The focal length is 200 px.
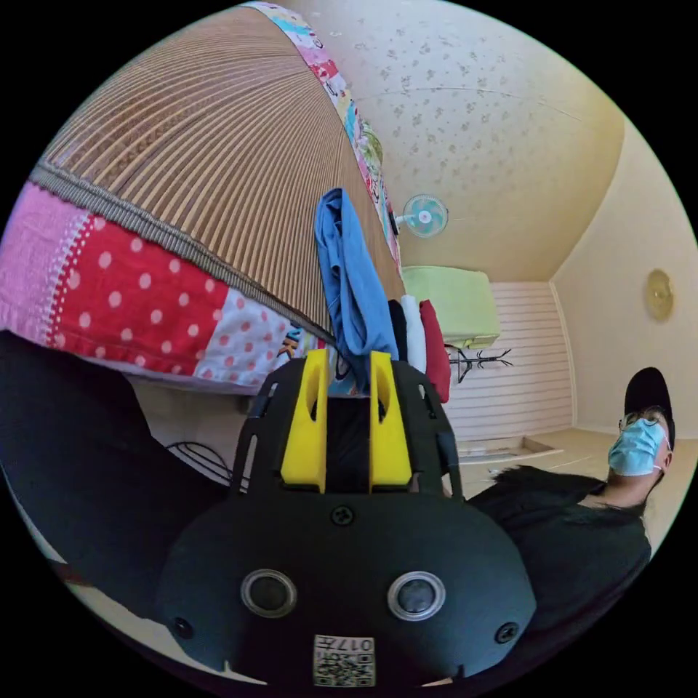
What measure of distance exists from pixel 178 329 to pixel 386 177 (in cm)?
182.3

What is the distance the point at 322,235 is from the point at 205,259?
193mm

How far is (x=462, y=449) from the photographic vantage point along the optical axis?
221.8 cm

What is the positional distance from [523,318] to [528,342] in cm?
37.8

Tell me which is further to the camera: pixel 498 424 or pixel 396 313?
pixel 498 424

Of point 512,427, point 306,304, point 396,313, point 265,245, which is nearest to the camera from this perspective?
point 265,245

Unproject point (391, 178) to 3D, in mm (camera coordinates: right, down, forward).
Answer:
(312, -1396, 1237)

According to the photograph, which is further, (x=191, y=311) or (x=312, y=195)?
(x=312, y=195)

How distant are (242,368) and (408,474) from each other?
0.15 meters

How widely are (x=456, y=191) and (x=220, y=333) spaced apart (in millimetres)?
2061

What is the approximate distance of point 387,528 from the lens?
1.68 inches

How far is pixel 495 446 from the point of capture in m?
2.11

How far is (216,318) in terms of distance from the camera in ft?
0.41

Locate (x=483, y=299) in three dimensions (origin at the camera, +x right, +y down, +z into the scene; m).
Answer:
(1.639, -0.722, 2.213)

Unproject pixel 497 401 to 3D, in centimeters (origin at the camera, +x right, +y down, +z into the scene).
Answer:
(191.5, 58.3, 227.7)

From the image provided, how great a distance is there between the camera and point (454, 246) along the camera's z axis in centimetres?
199.8

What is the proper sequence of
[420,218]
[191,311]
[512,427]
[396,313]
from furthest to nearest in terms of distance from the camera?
[512,427] > [420,218] > [396,313] > [191,311]

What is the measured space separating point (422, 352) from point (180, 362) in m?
0.67

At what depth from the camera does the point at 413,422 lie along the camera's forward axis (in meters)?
0.08

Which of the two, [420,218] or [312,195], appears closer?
[312,195]

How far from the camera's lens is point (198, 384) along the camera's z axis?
14.0cm

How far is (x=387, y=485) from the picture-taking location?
0.06 m

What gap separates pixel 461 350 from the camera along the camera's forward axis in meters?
2.47
